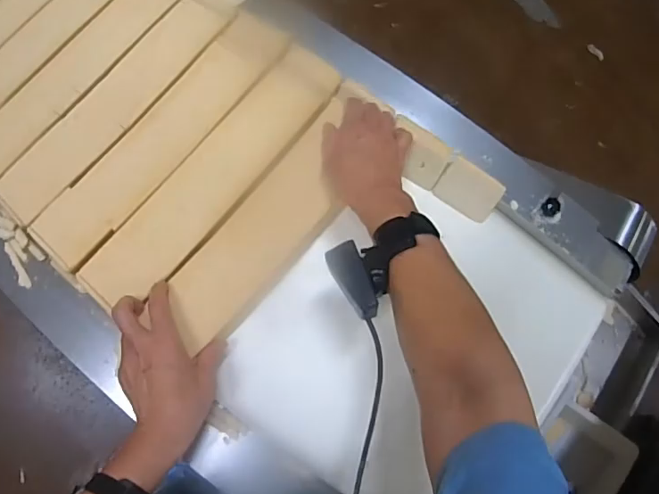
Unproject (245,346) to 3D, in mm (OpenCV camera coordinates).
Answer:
(-92, 111, 600)

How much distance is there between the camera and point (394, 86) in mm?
680

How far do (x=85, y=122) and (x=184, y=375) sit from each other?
322 mm

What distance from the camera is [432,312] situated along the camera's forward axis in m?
0.420

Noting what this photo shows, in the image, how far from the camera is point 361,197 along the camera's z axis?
0.527 metres

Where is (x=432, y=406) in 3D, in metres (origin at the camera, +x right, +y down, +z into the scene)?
(0.079, 0.122, 0.402)

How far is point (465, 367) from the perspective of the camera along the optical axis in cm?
39.3

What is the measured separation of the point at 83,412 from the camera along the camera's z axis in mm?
1451

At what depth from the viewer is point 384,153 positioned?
56.6 cm

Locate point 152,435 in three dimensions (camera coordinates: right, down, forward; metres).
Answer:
(-0.155, 0.171, 0.453)

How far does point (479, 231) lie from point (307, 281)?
8.88 inches

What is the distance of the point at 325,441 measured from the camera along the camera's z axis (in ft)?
1.834

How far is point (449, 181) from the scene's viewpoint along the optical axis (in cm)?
65.0

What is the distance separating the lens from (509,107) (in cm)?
184.8

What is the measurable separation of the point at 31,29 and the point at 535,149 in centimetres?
167.3
